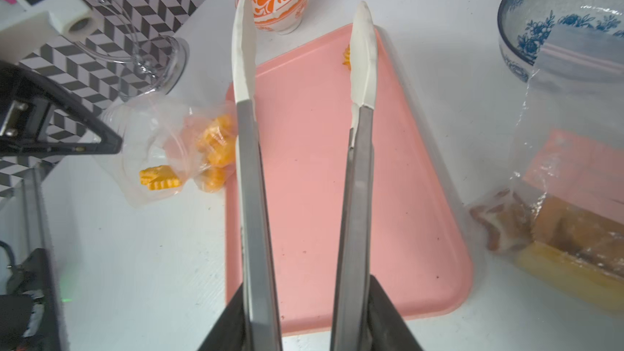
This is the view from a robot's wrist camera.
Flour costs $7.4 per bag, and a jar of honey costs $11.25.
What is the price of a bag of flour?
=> A bag of flour costs $7.4.
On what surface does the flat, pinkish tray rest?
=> The tray rests on a white surface.
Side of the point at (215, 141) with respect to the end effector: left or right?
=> Left
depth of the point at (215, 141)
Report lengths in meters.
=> 0.284 m
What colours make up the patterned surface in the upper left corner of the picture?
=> The patterned surface is black and white.
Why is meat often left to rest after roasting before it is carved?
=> Resting allows the meat to retain more of its juices when it is carved.
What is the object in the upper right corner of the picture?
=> It is a bowl with a blue and white pattern.
